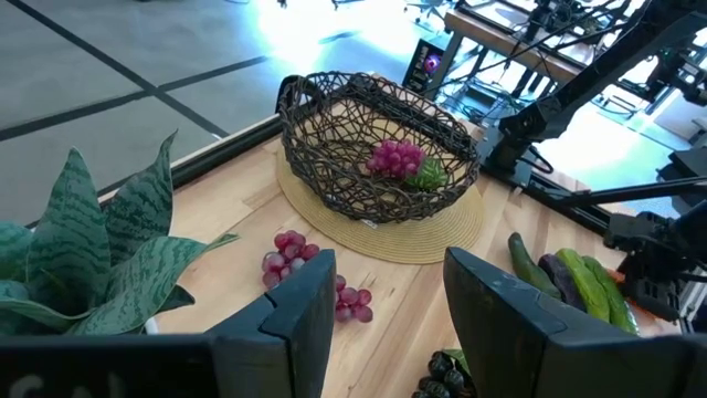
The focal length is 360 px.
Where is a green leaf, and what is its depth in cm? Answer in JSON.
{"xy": [138, 209], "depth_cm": 22.6}
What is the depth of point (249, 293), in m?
0.395
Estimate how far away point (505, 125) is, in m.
0.702
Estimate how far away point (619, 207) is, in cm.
78.2
